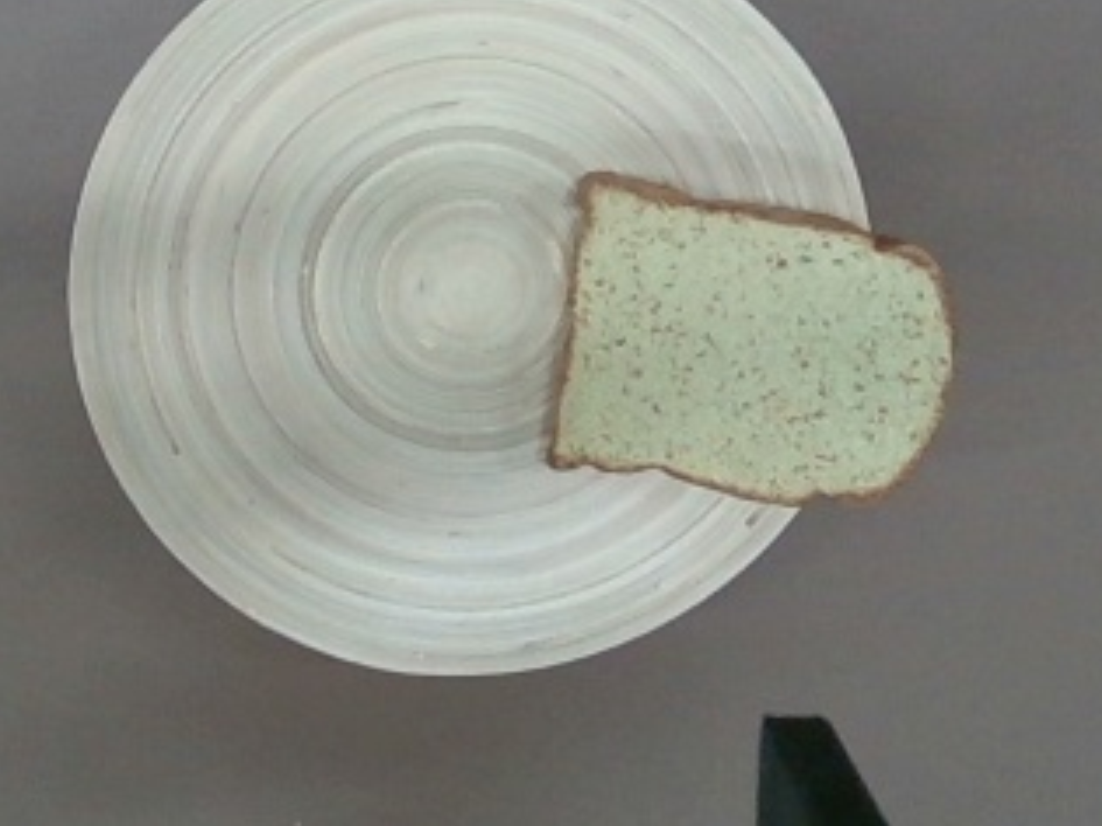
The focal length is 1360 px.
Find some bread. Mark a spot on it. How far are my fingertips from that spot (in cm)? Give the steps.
Where the fingertips would meet: at (366, 741), depth ≈ 16.4 cm
Bread: at (757, 351), depth ≈ 50.1 cm
Ahead = object depth − fingertip depth = 50.1 − 16.4 = 33.7 cm
Right of the fingertips ≈ 12.3 cm
Down from the fingertips ≈ -1.7 cm
Total distance = √(ahead² + right² + down²) = √(33.7² + 12.3² + (-1.7)²) = 35.9 cm
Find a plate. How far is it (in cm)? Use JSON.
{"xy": [337, 169], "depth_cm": 51.7}
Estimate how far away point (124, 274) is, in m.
0.504
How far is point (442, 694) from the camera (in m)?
0.583
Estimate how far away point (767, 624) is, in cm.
58.3
